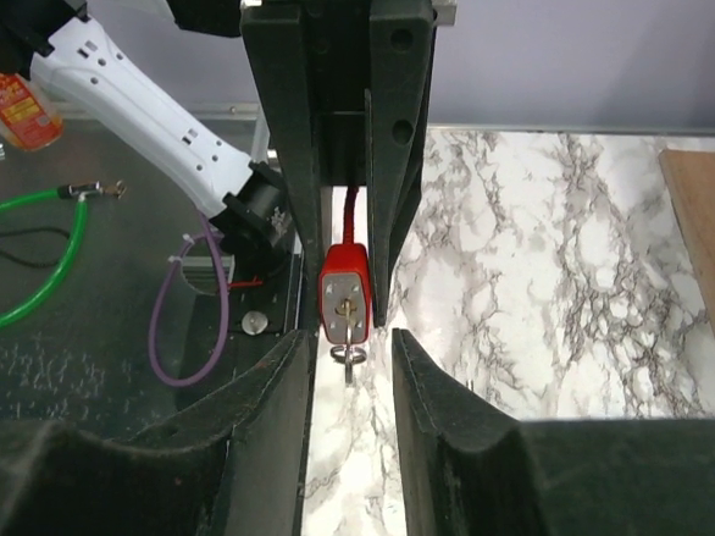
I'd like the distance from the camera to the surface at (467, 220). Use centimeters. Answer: Around 64.1cm
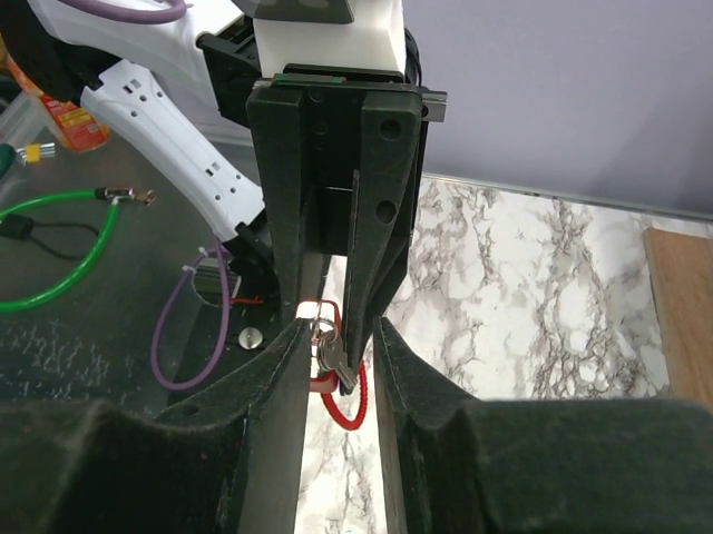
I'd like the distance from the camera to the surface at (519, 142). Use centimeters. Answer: Around 70.0cm
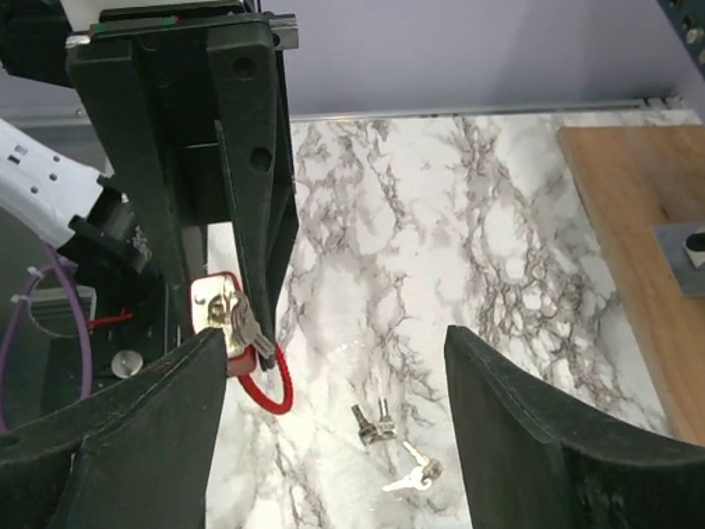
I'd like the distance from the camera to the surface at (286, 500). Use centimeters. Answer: Around 49.3cm
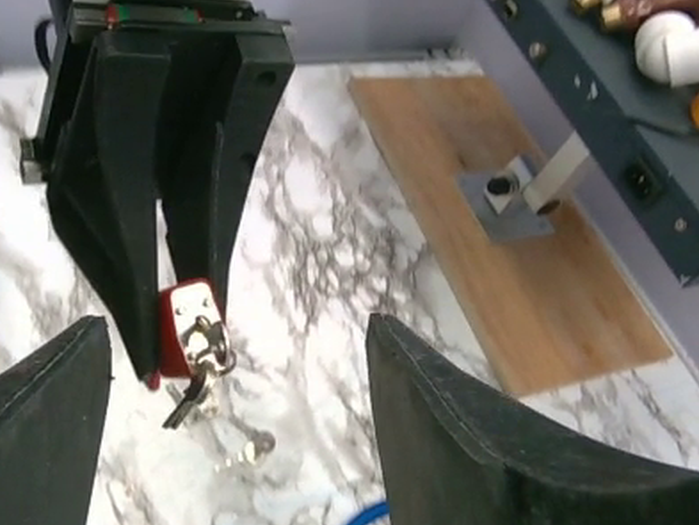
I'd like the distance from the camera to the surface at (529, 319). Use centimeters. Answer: Around 76.2cm
